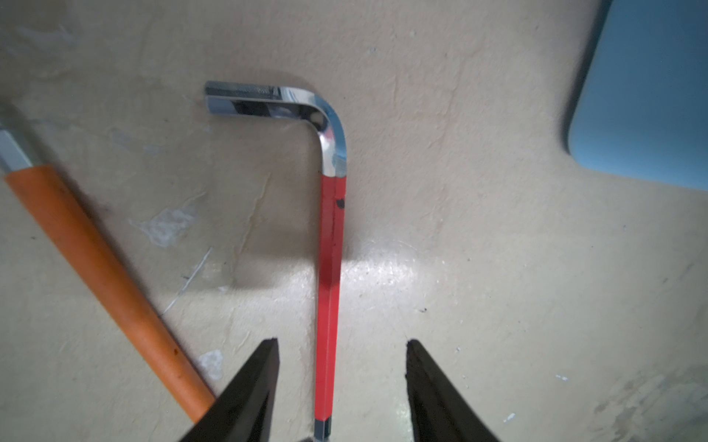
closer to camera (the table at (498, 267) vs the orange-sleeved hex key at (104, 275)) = The orange-sleeved hex key
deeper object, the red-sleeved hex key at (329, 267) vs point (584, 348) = Point (584, 348)
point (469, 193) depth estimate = 12.6 cm
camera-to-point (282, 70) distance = 9.4 cm
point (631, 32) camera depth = 9.6 cm
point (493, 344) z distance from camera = 16.4 cm
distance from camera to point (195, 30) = 8.5 cm
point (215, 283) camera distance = 11.3 cm
